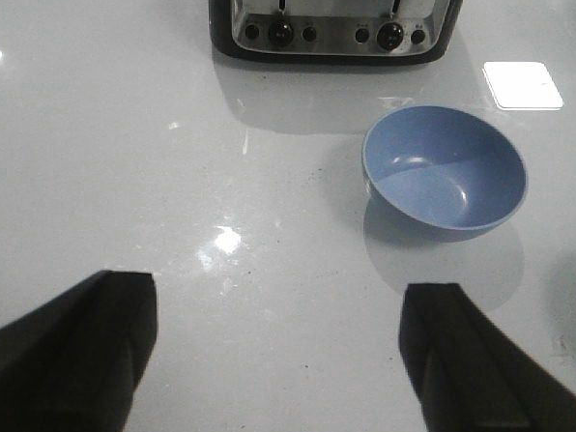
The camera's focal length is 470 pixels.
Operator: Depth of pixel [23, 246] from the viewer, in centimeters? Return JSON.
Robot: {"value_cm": 39.5}
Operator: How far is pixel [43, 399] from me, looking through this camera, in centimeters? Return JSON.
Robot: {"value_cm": 7.2}
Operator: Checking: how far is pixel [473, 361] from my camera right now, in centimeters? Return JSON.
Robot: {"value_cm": 8.3}
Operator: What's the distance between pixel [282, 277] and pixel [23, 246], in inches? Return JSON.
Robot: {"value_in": 8.5}
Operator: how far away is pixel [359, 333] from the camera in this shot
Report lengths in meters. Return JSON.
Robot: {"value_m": 0.368}
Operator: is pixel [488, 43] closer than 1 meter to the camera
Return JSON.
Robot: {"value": true}
